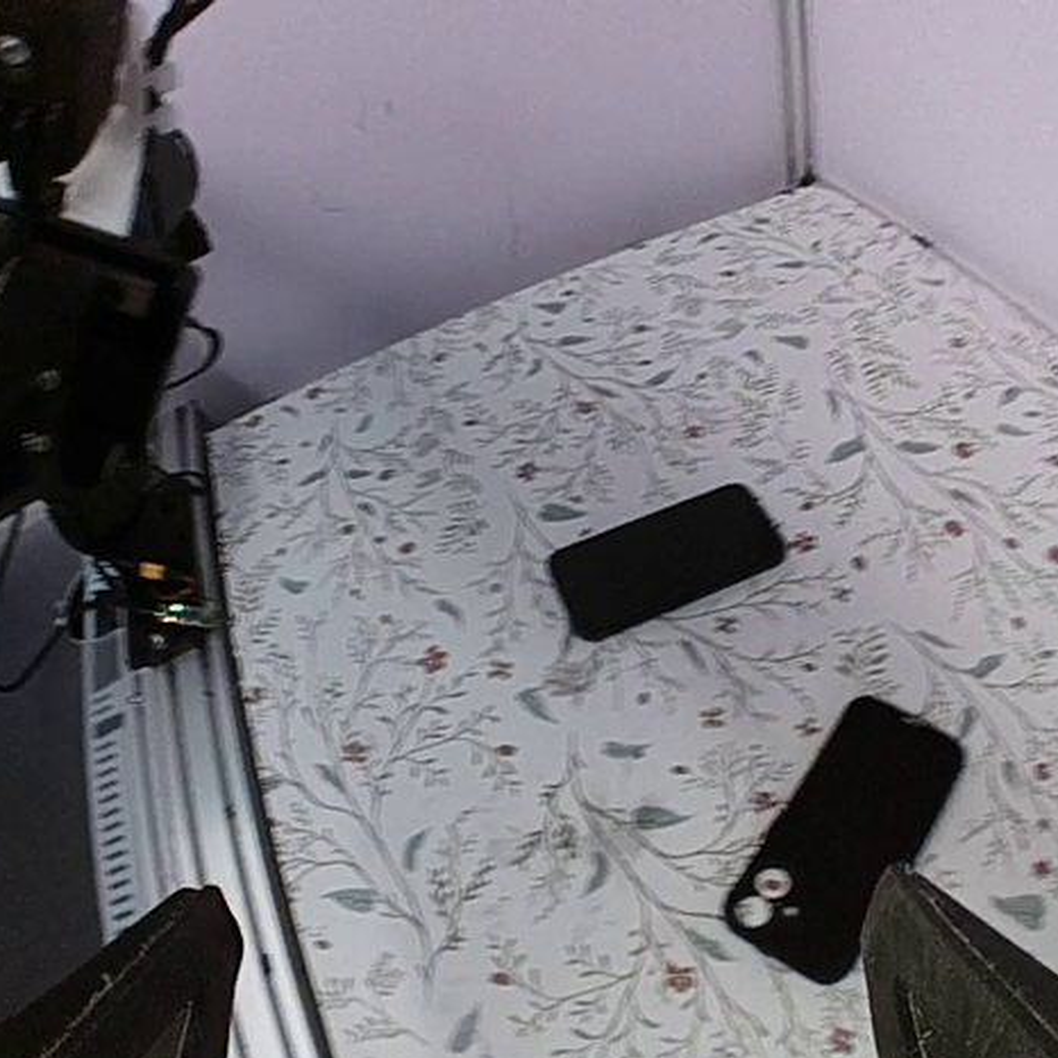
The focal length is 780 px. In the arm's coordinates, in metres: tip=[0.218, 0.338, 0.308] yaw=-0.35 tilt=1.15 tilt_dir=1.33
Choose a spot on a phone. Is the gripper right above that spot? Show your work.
Phone: pixel (863, 811)
Where the gripper would land: (695, 1034)
Error right in the image ~ 0.098 m
Error up in the image ~ 0.103 m
Image right, in the arm's axes = (cos(yaw), sin(yaw)) = (cos(-0.35), sin(-0.35)) = (0.939, -0.343)
Image up, in the arm's axes = (-sin(yaw), cos(yaw)) = (0.343, 0.939)
Move = error right * image right + error up * image up = 0.098 * (0.939, -0.343) + 0.103 * (0.343, 0.939) = (0.127, 0.063) m
Goal = tip + move = (0.218, 0.338) + (0.127, 0.063) = (0.345, 0.401) m
Length of the move = sqrt(0.127**2 + 0.063**2) = 0.142 m
Lined up (within 0.02 m)? 0.142 >= 0.02, so no
